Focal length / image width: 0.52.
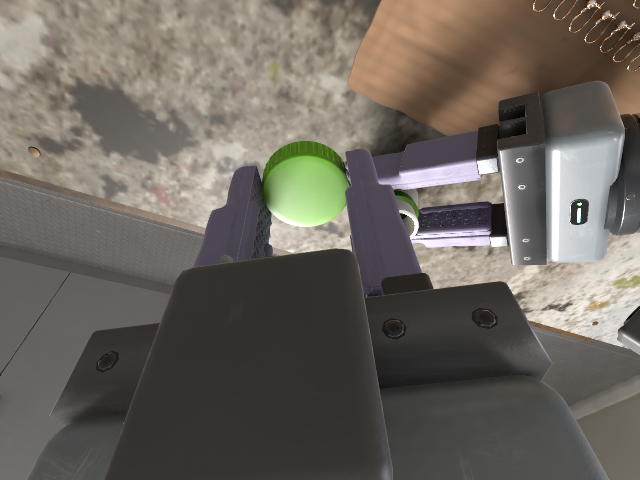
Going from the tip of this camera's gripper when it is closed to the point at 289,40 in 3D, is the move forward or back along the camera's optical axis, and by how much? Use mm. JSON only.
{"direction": "forward", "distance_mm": 42}

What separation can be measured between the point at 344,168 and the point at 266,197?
36 millimetres

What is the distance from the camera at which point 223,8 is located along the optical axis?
187mm

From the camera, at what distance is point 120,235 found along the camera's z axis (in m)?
1.36

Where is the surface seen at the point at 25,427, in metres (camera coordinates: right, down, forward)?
(-0.864, 0.550, 1.001)

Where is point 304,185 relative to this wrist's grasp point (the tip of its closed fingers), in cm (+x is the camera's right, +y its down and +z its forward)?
(0.0, 0.2, -0.9)

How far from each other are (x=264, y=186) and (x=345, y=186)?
0.115 feet

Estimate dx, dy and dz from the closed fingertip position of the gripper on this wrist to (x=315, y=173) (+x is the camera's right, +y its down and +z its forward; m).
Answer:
(0.005, -0.003, -0.013)

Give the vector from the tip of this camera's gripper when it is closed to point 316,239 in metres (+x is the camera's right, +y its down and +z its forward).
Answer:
(0.003, 0.025, 0.148)

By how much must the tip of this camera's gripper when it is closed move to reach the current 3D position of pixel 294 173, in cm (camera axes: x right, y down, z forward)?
(-0.4, -0.2, -1.3)

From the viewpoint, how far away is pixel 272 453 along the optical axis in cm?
3.6

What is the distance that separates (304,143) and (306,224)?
0.04m

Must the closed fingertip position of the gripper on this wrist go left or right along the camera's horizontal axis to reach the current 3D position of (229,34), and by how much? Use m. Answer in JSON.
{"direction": "left", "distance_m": 0.045}

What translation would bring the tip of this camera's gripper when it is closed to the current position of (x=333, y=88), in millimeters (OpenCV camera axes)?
(15, -71, 61)

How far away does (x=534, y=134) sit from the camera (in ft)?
0.55

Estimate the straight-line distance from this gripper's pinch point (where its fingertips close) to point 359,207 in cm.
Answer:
4.8

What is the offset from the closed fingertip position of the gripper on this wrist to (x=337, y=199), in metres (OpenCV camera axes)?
(0.014, 0.007, -0.003)

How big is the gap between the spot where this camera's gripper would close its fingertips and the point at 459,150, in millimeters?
102

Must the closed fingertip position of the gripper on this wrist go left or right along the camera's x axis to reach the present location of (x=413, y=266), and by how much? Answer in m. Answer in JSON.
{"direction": "right", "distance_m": 0.032}

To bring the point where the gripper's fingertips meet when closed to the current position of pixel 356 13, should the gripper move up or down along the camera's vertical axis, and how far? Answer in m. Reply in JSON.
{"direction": "up", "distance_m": 0.101}
